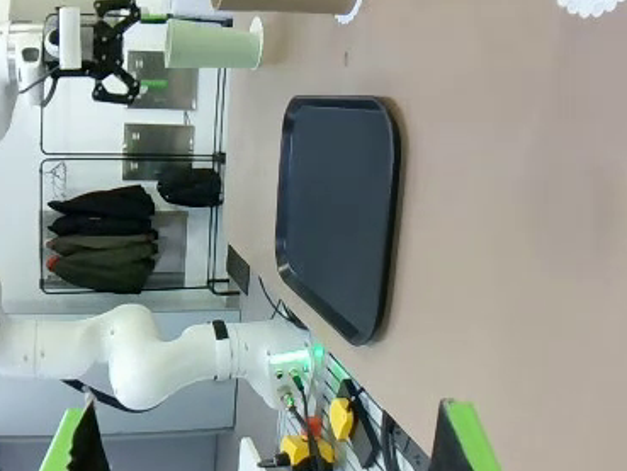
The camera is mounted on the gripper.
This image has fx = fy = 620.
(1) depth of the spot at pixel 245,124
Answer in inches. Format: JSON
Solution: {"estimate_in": 44.4}
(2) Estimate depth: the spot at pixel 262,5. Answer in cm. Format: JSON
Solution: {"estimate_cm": 66.6}
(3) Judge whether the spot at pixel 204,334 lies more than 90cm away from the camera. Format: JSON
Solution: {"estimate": true}
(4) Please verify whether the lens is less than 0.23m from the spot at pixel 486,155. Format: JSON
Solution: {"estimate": false}
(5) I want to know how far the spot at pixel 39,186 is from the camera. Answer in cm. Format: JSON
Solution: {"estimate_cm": 421.9}
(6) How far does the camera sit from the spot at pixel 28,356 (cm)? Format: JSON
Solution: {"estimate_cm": 100.3}
